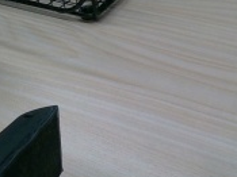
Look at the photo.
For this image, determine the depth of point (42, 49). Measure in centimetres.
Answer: Approximately 23.3 cm.
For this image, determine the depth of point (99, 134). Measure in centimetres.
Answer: Approximately 17.0 cm.
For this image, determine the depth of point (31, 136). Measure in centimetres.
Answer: Approximately 7.5 cm.
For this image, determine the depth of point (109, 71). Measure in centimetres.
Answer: Approximately 20.9 cm.
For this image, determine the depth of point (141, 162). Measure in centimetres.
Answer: Approximately 15.4 cm.
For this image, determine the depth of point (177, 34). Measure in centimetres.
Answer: Approximately 23.7 cm.
